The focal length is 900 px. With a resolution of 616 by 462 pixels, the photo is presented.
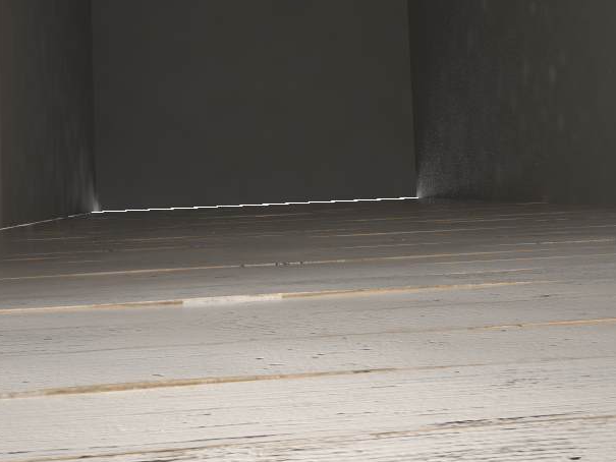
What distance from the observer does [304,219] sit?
3.68m

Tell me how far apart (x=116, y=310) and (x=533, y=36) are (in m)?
3.96

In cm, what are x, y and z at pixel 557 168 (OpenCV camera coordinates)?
(123, -31, 442)

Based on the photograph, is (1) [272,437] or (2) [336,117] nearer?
(1) [272,437]

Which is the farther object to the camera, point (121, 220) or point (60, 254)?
point (121, 220)

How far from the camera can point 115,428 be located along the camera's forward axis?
1.79ft

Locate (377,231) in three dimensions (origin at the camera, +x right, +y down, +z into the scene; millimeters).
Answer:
(193, 0, 2528)

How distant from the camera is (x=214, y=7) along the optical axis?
7.34 metres

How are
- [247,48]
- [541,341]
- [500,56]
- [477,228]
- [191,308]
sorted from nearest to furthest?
[541,341], [191,308], [477,228], [500,56], [247,48]

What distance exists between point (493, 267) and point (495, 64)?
13.5 ft

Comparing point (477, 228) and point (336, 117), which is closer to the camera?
point (477, 228)

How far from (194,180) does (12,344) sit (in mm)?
6587

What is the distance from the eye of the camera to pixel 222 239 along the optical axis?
2.47 metres

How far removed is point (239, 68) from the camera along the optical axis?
739 centimetres

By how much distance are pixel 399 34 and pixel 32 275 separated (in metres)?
6.30

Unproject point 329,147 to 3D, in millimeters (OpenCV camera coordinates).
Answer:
(178, -701, 7496)

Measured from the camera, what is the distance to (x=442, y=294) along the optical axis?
3.58 feet

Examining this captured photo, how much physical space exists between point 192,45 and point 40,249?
17.2 ft

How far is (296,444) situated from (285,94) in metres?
7.06

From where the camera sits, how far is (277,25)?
7.41 m

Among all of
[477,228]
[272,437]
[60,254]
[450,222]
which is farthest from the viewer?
[450,222]

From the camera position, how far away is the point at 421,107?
23.7 ft

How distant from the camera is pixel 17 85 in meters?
4.42
